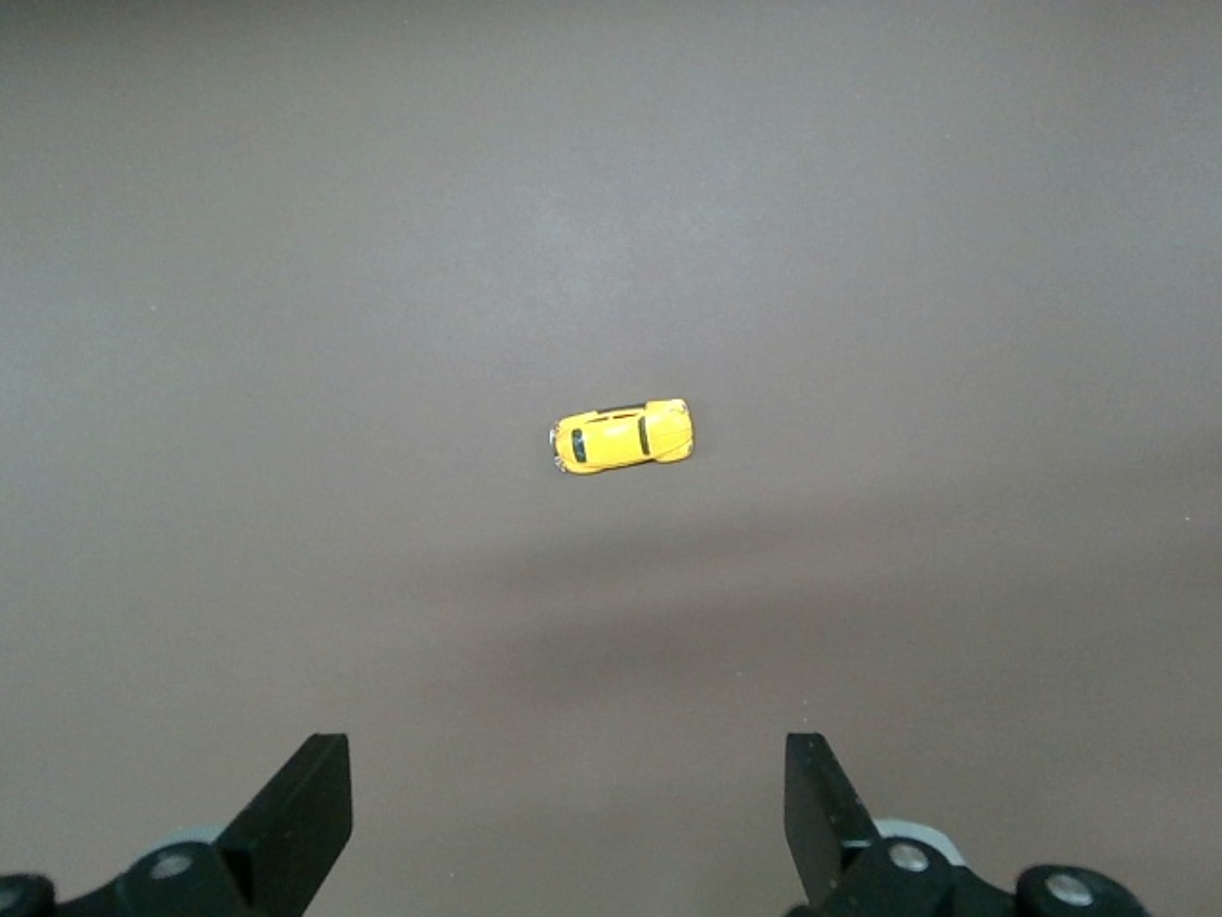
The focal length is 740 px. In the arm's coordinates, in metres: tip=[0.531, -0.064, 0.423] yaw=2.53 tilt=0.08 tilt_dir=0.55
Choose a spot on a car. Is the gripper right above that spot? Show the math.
Car: pixel (652, 430)
Going straight down, the gripper lands at: (621, 460)
Gap right in the image ~ 0.023 m
Gap up in the image ~ 0.022 m
Image right, in the arm's axes = (cos(yaw), sin(yaw)) = (cos(2.53), sin(2.53)) = (-0.819, 0.574)
Image up, in the arm's axes = (-sin(yaw), cos(yaw)) = (-0.574, -0.819)
Move = gap right * image right + gap up * image up = 0.023 * (-0.819, 0.574) + 0.022 * (-0.574, -0.819) = (-0.031, -0.005) m
New position = tip + move = (0.531, -0.064) + (-0.031, -0.005) = (0.500, -0.069) m
Distance to move = sqrt((-0.031)**2 + (-0.005)**2) = 0.031 m
Lined up (within 0.02 m)? 0.031 >= 0.02, so no
